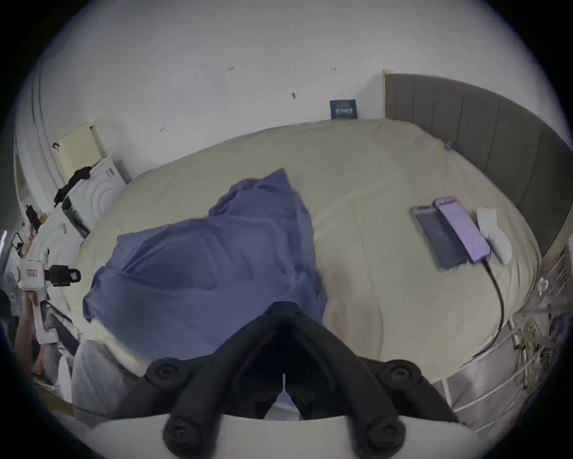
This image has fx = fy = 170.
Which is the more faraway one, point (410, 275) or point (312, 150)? point (312, 150)
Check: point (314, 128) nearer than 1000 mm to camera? Yes
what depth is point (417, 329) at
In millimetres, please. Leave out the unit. 153
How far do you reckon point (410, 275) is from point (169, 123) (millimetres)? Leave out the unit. 1492
